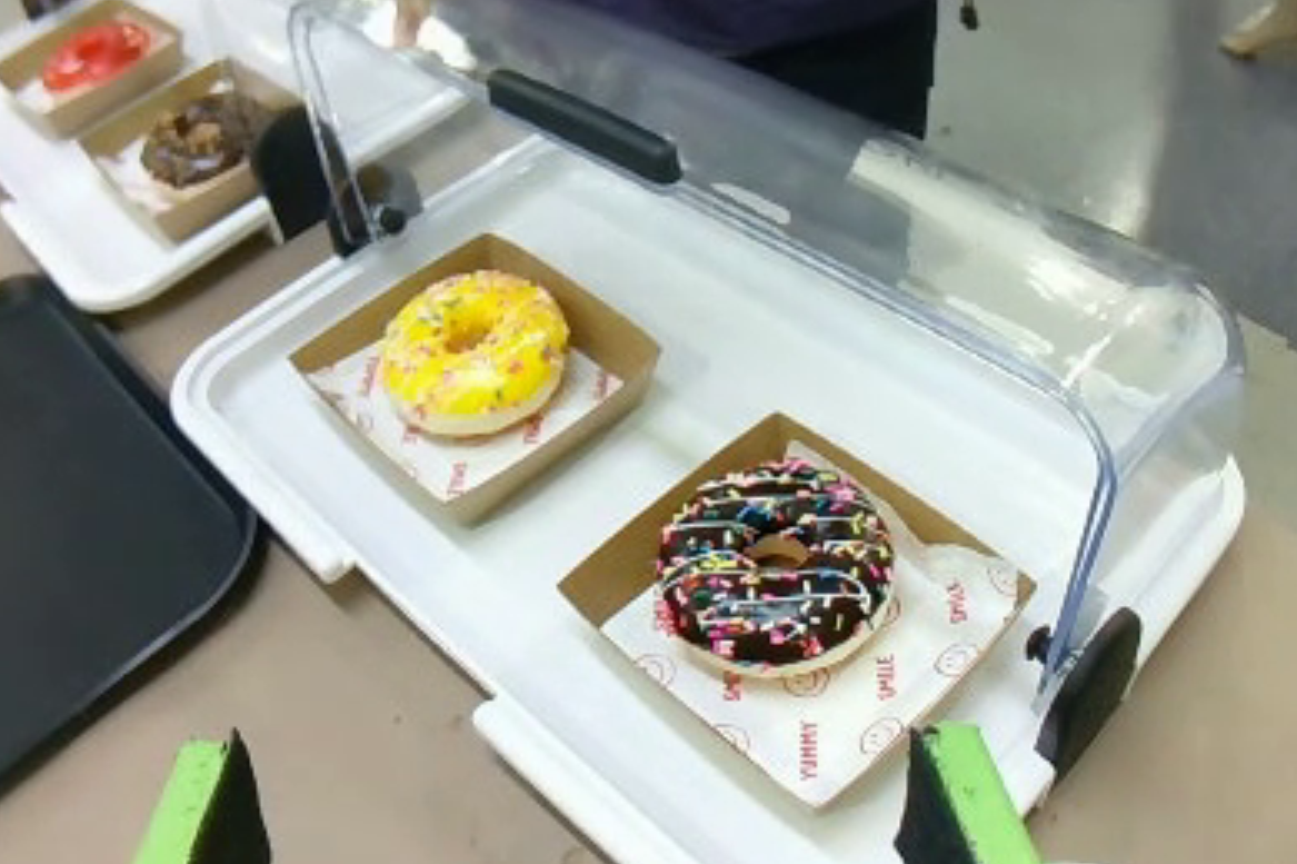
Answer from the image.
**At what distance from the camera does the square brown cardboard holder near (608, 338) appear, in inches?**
Somewhere near 22.9 inches.

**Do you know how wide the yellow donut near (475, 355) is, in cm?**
Maybe 8.9 centimeters.

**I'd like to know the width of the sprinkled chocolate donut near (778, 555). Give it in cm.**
Around 8.9 centimeters, I'd say.

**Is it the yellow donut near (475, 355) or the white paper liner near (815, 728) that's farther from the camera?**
My answer is the yellow donut.

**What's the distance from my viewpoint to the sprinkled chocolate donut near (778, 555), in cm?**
It's 46.2 centimeters away.

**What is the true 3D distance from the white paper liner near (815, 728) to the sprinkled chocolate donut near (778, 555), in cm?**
Close to 6.9 centimeters.

